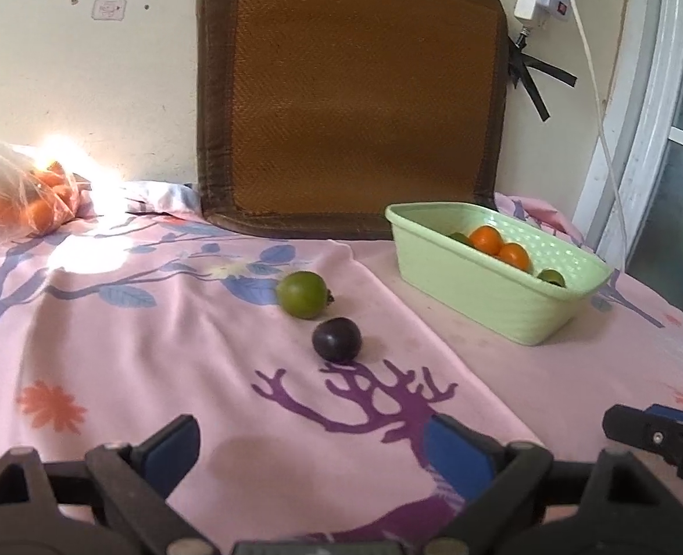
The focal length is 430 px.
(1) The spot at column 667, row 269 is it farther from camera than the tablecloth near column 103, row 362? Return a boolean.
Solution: True
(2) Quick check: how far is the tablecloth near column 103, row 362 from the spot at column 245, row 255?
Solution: Roughly 0.167m in a straight line.
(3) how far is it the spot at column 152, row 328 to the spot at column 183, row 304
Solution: Around 0.030m.
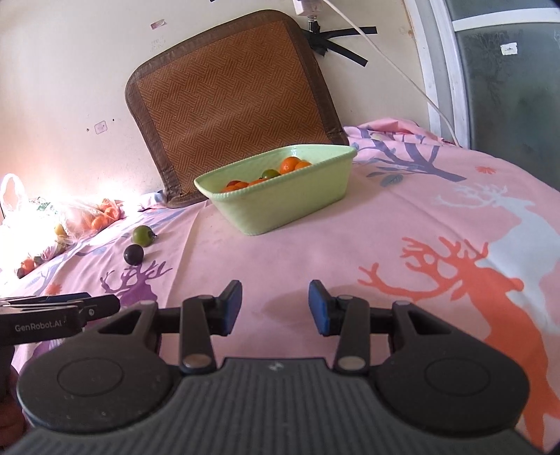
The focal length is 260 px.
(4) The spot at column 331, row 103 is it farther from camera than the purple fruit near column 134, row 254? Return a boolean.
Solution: True
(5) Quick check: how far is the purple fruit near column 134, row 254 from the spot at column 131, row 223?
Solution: Roughly 0.228m in a straight line.
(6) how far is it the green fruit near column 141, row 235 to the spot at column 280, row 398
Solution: Around 0.313m.
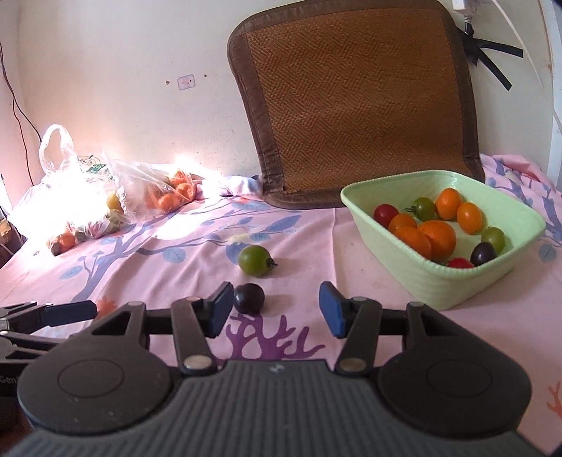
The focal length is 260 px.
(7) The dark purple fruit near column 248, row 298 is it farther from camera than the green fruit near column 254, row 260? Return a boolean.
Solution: False
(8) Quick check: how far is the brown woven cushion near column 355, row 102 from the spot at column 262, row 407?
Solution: Roughly 0.405m in a straight line.
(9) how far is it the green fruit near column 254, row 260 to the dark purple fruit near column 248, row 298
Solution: Around 0.044m.
